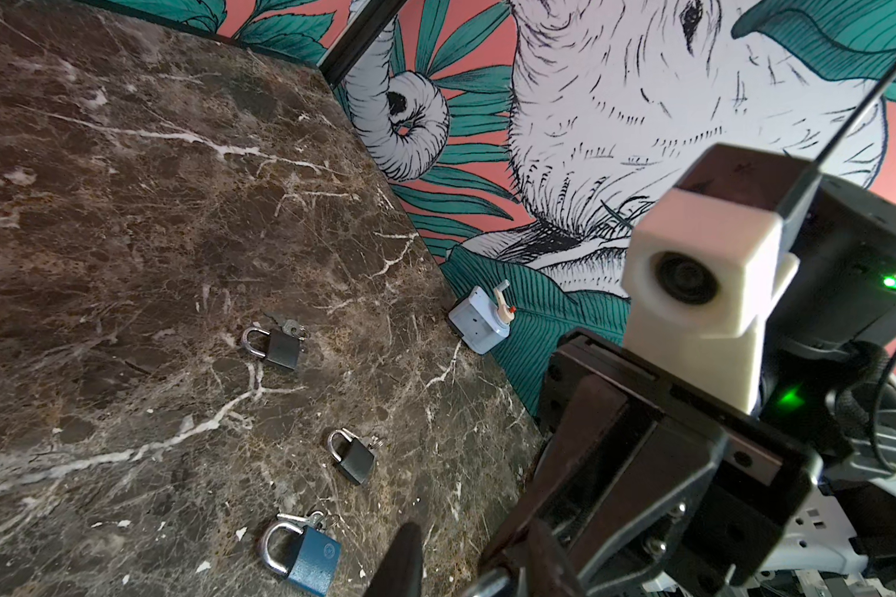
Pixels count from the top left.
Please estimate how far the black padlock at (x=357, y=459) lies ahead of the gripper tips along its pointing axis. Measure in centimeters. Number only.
22.0
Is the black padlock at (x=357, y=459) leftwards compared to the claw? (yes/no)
Yes
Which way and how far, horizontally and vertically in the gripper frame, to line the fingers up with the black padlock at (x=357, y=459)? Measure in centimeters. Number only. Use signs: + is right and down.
[-10.3, 19.5]
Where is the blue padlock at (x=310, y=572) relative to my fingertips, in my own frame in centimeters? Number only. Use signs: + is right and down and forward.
[-11.7, 20.8, 12.6]
